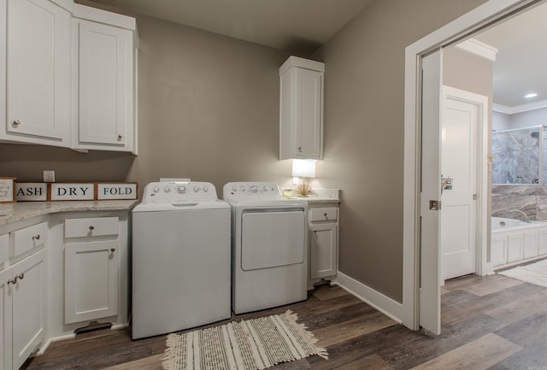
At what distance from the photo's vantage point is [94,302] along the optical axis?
5.44 ft

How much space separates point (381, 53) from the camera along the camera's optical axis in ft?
6.61

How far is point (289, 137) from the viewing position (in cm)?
274

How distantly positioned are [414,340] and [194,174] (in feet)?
7.66

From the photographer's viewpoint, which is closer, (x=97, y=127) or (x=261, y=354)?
(x=261, y=354)

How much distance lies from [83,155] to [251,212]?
5.37 feet

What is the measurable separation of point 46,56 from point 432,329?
3.39 m

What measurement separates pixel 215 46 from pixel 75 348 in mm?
2878

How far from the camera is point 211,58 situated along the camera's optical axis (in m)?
2.60

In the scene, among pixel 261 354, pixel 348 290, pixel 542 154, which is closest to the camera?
pixel 261 354

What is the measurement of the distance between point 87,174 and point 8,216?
3.65ft

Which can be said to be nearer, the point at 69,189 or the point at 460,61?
the point at 69,189

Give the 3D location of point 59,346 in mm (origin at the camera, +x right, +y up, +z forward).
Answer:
(-1394, -1051, 1532)

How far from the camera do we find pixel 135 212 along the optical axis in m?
1.60

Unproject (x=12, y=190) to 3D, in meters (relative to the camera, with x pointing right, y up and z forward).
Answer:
(-1.97, -0.05, 1.77)

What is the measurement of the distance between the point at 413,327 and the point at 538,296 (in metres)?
1.60

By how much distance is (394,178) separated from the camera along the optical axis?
1.90 metres

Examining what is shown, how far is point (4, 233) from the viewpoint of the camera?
1134 mm

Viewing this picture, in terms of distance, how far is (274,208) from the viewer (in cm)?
205

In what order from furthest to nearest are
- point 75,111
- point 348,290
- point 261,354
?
point 348,290
point 75,111
point 261,354

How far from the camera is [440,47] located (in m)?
1.60

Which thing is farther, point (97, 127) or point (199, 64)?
point (199, 64)

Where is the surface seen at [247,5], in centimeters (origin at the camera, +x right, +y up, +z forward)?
(-24, 165, 216)
